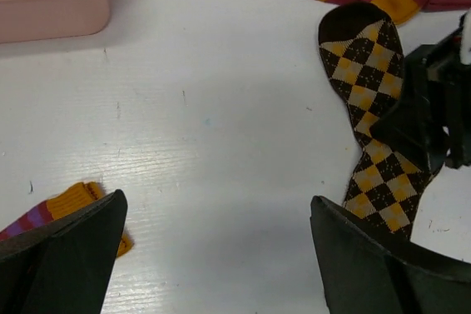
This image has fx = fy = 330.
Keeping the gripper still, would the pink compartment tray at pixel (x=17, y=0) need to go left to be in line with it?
no
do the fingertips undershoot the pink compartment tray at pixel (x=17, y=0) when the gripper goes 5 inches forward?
yes
